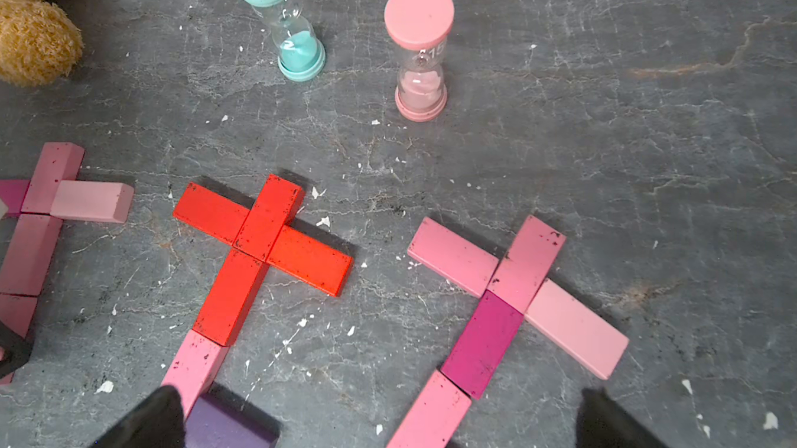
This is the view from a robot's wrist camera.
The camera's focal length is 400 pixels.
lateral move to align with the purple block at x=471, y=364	Right 5.5 cm
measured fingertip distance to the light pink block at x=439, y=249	19.6 cm
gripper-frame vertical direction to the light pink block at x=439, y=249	Down
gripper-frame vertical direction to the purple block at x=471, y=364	Down
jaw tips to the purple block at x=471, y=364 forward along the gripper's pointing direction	12.1 cm
